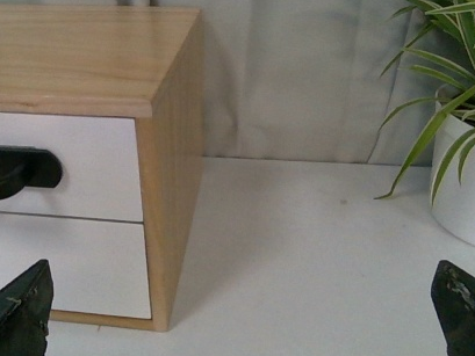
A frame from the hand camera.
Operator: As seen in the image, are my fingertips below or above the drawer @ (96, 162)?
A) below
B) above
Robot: A)
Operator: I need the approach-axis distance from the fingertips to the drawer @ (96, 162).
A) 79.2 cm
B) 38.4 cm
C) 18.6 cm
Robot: C)
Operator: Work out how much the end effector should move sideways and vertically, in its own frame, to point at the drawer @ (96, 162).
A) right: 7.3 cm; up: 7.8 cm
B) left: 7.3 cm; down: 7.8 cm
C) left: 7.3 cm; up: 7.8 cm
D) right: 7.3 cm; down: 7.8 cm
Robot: B)
